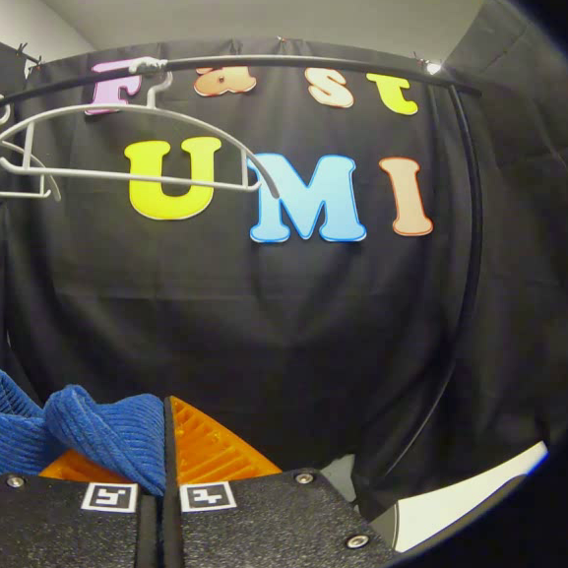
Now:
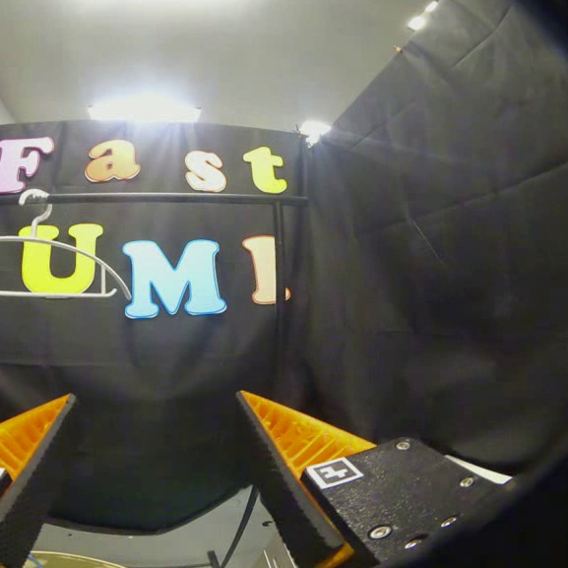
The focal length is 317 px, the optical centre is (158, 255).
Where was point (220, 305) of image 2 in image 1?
[359, 231]
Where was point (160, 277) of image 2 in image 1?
[291, 194]
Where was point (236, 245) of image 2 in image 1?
[373, 165]
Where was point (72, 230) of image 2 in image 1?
[185, 145]
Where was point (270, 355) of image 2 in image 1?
[407, 299]
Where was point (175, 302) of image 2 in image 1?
[309, 225]
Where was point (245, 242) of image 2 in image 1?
[382, 163]
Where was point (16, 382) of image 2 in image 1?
[118, 320]
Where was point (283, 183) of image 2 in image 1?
[413, 105]
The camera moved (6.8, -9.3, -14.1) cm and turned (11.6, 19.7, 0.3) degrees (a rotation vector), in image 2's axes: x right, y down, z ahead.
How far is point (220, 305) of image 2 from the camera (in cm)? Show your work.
In image 1: (359, 231)
Lens distortion: too large to triangulate
Depth ≈ 108.5 cm
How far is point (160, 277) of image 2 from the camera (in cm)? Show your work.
In image 1: (291, 194)
Lens distortion: too large to triangulate
Depth ≈ 109.7 cm
